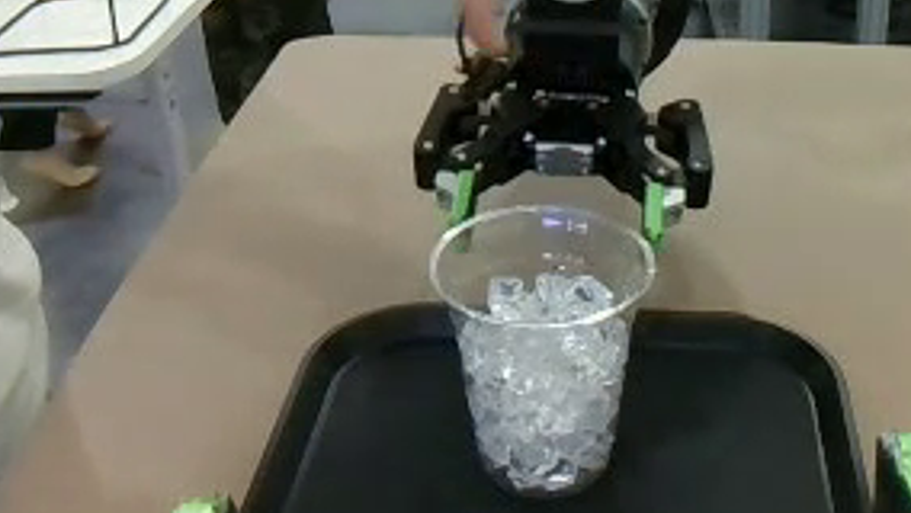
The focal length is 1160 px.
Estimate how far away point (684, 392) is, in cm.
55.9
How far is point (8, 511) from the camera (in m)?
0.472
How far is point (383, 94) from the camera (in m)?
0.864
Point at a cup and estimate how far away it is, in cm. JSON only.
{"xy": [543, 351], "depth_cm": 44.9}
